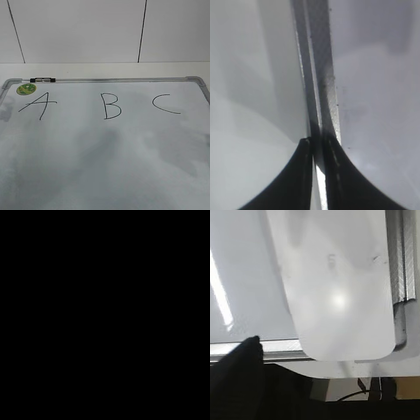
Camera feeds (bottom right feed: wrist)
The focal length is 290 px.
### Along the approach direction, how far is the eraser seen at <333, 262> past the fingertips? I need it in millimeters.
59 millimeters

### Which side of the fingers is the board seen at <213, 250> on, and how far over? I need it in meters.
Left: 0.087 meters

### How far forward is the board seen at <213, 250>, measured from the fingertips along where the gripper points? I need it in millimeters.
101 millimeters

